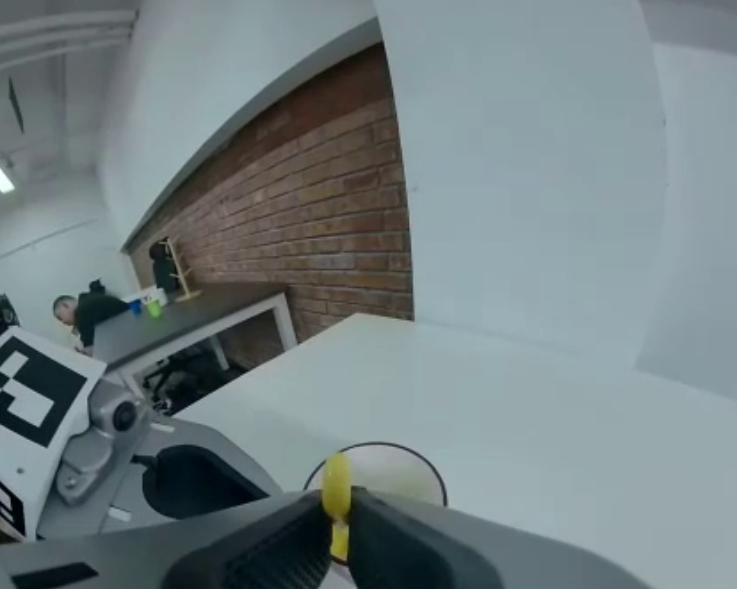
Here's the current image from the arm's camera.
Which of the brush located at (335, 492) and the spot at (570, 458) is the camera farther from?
I think the spot at (570, 458).

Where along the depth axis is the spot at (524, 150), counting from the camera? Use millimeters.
Looks like 354 mm.

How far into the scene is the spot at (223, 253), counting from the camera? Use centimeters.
141.9 cm.

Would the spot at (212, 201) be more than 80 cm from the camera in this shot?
yes

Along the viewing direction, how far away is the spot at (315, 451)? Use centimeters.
It's roughly 26.2 cm from the lens.

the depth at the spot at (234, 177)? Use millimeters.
I'd estimate 1125 mm.

